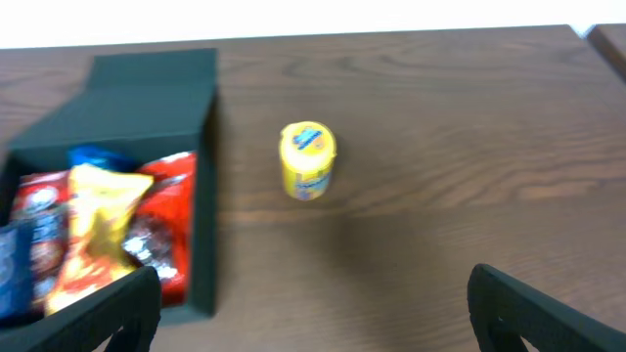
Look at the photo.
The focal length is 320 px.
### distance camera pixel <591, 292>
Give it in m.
0.347 meters

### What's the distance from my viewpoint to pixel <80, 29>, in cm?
51.6 centimeters

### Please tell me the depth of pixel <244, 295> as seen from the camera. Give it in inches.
13.1 inches

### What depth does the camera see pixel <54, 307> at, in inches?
10.1 inches

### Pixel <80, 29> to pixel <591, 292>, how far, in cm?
79.8 centimeters

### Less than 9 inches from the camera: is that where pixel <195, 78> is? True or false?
False

